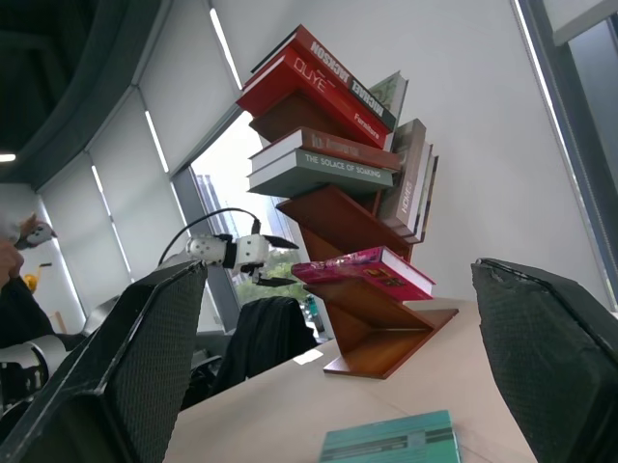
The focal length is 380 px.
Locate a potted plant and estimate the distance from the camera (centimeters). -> Not in this picture
